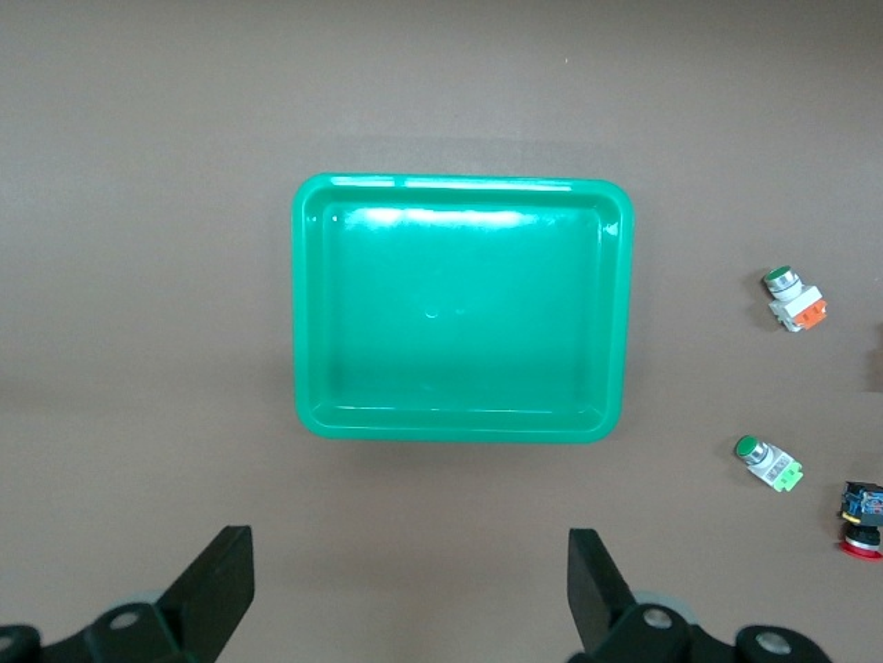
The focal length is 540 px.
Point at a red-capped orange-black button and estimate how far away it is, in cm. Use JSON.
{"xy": [861, 504], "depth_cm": 56.4}
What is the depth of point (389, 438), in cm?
54.2
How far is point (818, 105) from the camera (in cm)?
52.6
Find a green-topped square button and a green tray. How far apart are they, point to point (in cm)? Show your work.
Green-topped square button: at (767, 463), depth ≈ 55.6 cm
Green tray: at (461, 328), depth ≈ 55.6 cm
Gap in the image plane ≈ 35.1 cm
Depth gap = 55.6 - 55.6 = 0.0 cm
Total distance = sqrt(gap in the image plane^2 + depth gap^2) = sqrt(35.1^2 + 0.0^2) = 35.1 cm
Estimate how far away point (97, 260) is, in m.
0.545
